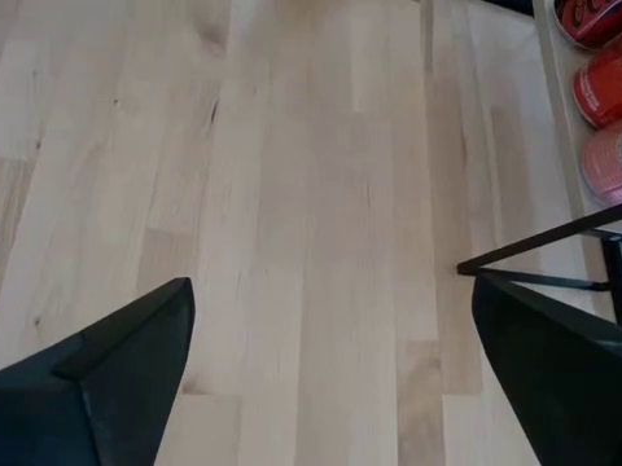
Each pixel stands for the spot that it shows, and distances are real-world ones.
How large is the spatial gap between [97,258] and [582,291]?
0.511 m

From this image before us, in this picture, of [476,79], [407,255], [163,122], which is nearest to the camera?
[163,122]

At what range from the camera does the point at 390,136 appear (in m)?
0.467

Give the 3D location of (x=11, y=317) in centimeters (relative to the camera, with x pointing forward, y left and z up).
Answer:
(29.7, 21.9, -6.2)

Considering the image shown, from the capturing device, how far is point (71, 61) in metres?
0.371

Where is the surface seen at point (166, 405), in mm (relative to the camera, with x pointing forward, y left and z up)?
(90, 31, -38)

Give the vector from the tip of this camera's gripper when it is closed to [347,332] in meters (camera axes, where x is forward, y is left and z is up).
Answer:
(0.273, -0.027, -0.071)

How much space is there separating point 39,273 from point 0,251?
0.107ft

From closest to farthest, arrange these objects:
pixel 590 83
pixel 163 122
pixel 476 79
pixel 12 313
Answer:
pixel 12 313 < pixel 590 83 < pixel 163 122 < pixel 476 79

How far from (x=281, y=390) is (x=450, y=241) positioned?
23.4cm

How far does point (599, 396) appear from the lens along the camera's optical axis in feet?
0.234

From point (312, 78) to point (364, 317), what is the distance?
258 mm

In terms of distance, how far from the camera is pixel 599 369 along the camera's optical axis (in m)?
0.071

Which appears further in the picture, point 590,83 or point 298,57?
point 298,57

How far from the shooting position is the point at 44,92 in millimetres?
354

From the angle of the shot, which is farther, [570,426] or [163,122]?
[163,122]

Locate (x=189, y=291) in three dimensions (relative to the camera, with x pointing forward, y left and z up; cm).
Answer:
(10.5, 3.1, -1.5)

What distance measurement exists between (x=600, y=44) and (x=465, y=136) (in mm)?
164

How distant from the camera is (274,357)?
35.3cm

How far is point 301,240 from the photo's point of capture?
39.3cm

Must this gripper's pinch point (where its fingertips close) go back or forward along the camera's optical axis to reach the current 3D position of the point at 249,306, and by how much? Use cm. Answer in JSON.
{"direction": "forward", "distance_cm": 24.9}

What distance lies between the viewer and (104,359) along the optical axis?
0.064 m

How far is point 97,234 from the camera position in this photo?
1.096 ft

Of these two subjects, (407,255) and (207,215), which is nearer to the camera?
(207,215)

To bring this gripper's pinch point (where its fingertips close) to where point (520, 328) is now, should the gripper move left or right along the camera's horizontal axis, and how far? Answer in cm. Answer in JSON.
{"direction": "right", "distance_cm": 3.8}

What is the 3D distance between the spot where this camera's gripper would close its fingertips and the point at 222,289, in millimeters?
260

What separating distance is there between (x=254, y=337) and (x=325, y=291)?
0.077m
